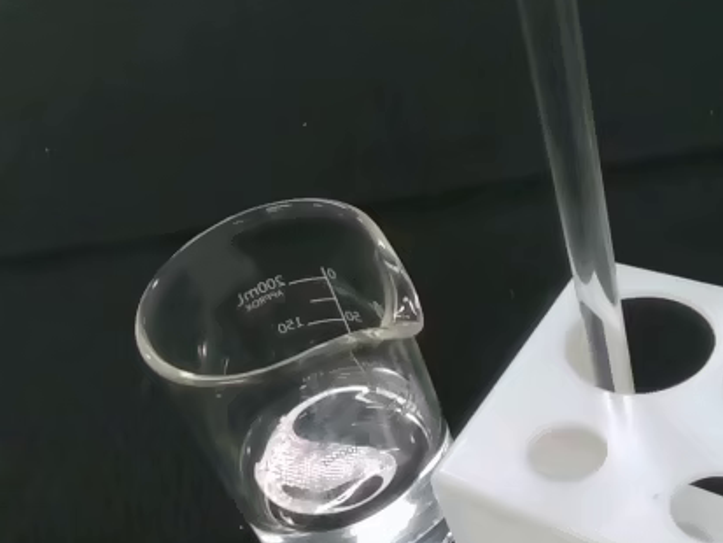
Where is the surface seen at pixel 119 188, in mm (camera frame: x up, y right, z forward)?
(40, -116, 512)

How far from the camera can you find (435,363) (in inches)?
14.48

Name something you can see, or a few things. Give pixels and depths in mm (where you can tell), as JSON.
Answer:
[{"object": "rack", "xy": [694, 538], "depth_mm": 195}, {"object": "beaker", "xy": [319, 410]}, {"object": "rod", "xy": [578, 170]}]

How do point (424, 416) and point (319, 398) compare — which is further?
point (424, 416)

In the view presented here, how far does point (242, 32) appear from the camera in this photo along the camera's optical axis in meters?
0.600

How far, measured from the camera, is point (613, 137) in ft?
1.417

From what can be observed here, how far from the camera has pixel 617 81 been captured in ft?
1.509

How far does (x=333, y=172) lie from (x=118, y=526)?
18.7cm

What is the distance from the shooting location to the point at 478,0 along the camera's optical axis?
548 millimetres

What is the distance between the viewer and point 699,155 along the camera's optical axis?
409mm

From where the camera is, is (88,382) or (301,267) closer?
(301,267)

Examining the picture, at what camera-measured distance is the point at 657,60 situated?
1.517ft

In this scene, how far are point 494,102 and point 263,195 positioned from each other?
110mm

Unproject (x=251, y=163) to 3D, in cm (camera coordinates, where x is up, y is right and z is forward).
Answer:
(5.0, -5.1, 49.4)

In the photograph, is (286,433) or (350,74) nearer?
(286,433)

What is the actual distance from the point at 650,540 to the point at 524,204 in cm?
23.2

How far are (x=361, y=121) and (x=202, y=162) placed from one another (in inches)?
3.12

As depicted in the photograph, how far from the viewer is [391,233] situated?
42.6 cm
